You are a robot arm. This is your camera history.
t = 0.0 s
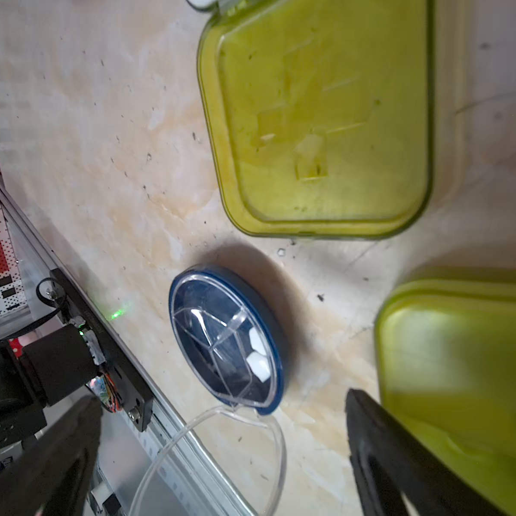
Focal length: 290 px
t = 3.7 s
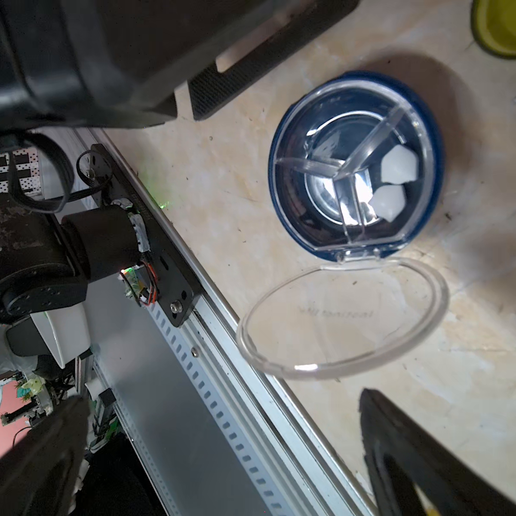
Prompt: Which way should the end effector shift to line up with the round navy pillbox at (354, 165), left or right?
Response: right

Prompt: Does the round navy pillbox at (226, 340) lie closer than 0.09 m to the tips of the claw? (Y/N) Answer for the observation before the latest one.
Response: Y

